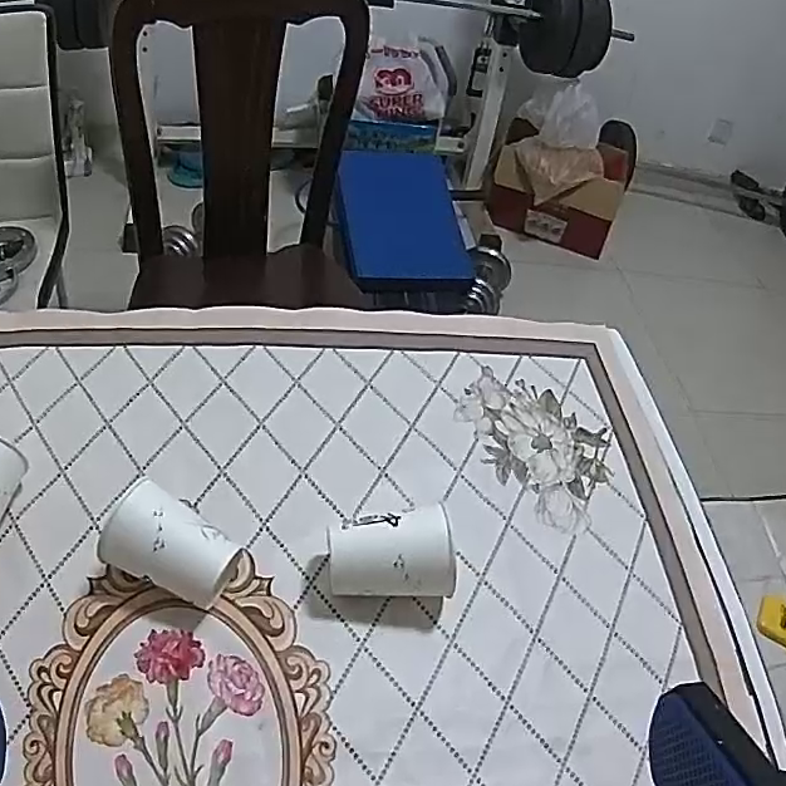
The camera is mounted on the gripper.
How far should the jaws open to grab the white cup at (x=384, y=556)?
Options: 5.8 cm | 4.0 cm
5.8 cm
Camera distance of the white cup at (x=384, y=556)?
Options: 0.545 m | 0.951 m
0.545 m
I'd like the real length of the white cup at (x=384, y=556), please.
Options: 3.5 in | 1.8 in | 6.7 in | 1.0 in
3.5 in
